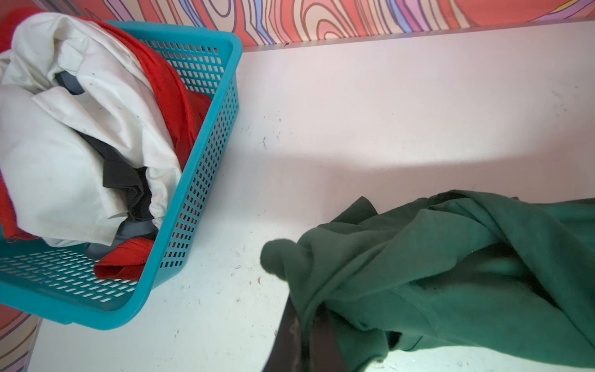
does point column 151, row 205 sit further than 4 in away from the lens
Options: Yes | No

Yes

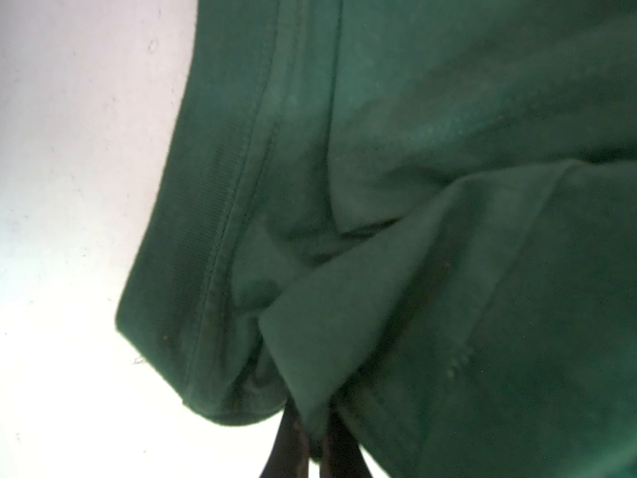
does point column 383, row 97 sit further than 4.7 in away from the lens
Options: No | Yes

No

